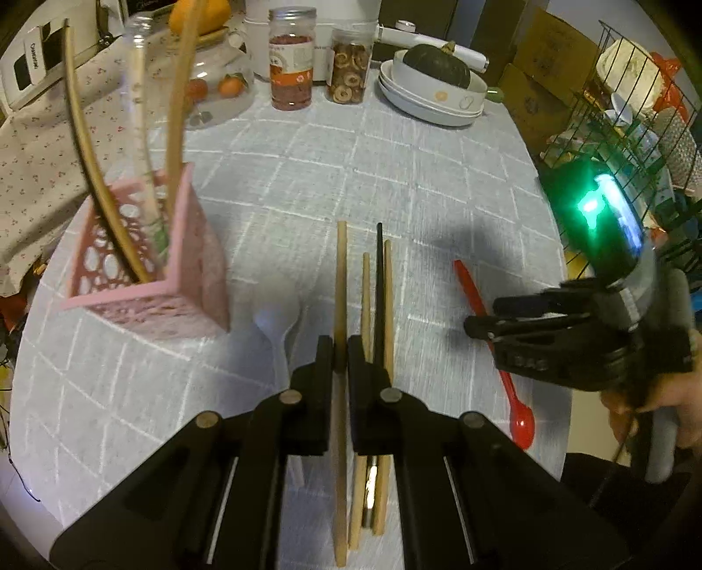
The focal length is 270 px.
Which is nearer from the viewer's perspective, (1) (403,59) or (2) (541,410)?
(2) (541,410)

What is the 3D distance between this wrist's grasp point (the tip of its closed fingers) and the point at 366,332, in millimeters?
65

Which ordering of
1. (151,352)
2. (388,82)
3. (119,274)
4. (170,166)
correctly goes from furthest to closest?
(388,82) > (151,352) > (119,274) > (170,166)

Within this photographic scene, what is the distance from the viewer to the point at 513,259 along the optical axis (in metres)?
0.243

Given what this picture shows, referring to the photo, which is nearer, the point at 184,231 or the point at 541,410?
the point at 184,231

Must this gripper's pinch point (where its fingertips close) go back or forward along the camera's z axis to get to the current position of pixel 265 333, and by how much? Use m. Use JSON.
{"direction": "forward", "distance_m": 0.051}

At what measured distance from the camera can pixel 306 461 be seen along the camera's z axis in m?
0.151

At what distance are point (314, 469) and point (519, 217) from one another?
0.337 meters

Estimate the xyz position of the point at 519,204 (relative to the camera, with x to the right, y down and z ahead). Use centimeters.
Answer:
(23.3, -9.3, 28.2)

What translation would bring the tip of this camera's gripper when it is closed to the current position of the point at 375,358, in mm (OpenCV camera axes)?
(26, 24, 56)

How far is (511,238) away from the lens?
0.838 feet

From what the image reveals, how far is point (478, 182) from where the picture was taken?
0.287 meters

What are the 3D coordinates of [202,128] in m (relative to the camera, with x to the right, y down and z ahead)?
(-0.181, -0.197, 0.284)

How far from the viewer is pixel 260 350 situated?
18.3cm

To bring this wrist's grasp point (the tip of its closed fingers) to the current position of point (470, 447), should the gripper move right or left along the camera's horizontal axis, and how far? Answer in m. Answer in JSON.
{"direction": "right", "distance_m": 0.035}

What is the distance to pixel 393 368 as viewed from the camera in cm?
18.3

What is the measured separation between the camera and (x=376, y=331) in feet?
0.638

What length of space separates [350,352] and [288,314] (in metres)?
0.093

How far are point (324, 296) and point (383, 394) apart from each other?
13.1 cm

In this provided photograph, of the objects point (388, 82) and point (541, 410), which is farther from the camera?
point (388, 82)

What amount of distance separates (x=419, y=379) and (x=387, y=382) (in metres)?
0.112

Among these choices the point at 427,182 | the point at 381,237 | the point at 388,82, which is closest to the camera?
the point at 381,237

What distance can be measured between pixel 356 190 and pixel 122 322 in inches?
9.03

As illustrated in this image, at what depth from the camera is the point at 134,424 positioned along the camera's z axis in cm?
13.9

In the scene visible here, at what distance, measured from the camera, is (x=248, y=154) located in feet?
0.871

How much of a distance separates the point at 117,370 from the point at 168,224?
0.138 meters

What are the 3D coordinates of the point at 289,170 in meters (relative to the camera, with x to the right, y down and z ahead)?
(-0.051, -0.109, 0.259)
